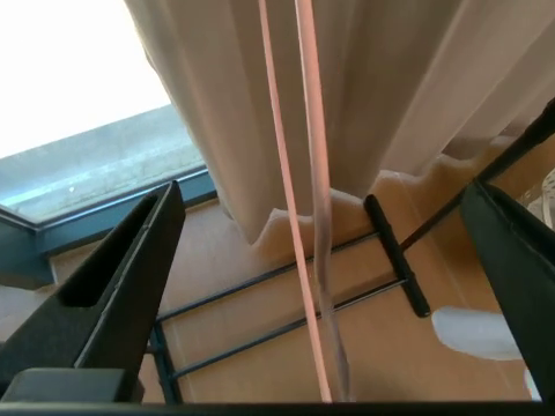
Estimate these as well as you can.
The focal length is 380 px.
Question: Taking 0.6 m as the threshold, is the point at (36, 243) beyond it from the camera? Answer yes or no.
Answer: yes

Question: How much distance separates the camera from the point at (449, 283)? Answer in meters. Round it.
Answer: 1.12 m

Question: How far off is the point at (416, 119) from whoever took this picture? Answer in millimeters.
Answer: 838 mm

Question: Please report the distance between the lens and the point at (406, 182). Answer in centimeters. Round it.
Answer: 124 cm

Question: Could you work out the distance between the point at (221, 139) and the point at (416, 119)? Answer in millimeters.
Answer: 465 mm

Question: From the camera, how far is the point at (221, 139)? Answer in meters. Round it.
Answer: 0.63 m

